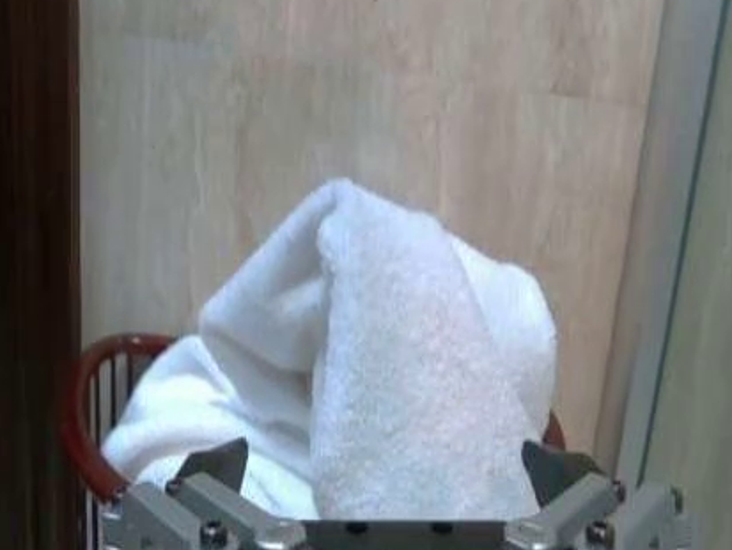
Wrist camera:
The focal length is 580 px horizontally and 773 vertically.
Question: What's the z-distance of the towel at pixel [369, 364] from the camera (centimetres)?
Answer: approx. 28.7 cm

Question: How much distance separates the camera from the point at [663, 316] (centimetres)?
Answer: approx. 49.5 cm

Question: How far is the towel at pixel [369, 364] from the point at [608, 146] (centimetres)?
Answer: approx. 33.5 cm

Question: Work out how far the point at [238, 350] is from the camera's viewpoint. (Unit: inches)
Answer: approx. 14.9 in

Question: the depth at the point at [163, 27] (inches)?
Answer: approx. 19.1 in

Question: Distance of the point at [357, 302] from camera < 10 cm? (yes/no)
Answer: no

